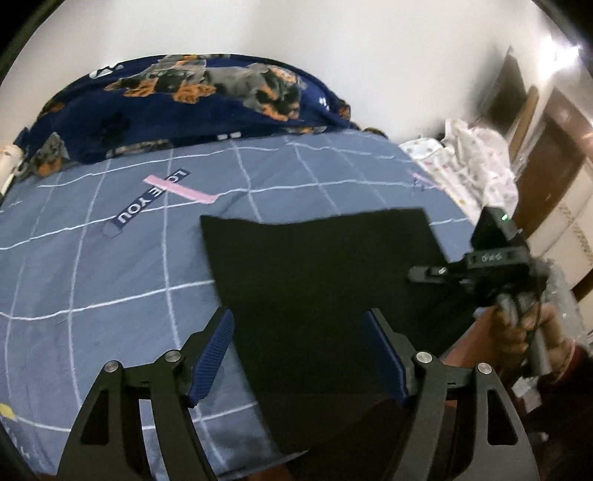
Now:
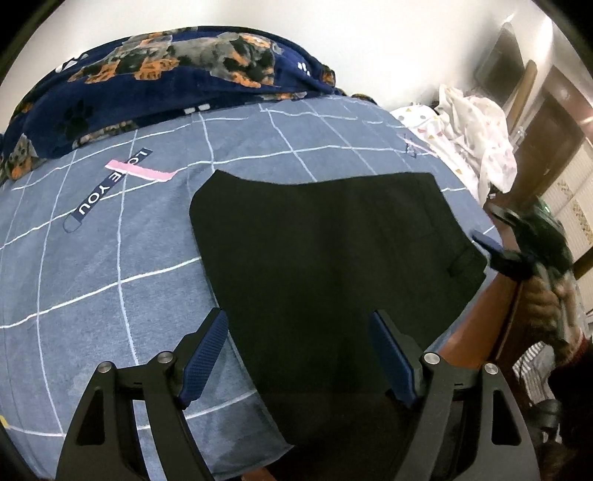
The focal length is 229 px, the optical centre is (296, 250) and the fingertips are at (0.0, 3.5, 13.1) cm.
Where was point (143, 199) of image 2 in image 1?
[187, 217]
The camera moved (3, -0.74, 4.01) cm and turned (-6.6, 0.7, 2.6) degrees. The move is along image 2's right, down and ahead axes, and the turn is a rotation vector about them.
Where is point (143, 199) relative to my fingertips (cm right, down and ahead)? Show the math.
In image 1: (187, 217)
Lens distortion: too large to triangulate
Depth by eye ≈ 20.9 cm
Right of the camera ≈ -17.1 cm
Down from the camera ≈ -5.7 cm
From the fingertips = (right, down, depth) − fingertips = (-17.1, -5.7, 20.9) − (0.0, 3.5, 13.1) = (-17.1, -9.2, 7.8) cm
Between the fingers? no
